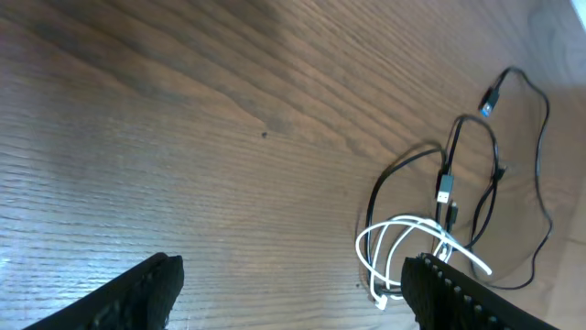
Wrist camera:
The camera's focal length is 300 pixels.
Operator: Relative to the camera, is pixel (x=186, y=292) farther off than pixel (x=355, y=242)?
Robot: No
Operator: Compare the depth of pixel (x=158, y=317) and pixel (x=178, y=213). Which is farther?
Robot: Pixel (x=178, y=213)
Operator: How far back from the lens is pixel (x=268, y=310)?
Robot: 24.2 centimetres
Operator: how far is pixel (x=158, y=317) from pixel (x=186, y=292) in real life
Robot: 12.3 centimetres
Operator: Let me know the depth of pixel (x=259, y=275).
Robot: 23.1 centimetres
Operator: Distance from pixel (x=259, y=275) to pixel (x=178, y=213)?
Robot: 8.5 centimetres
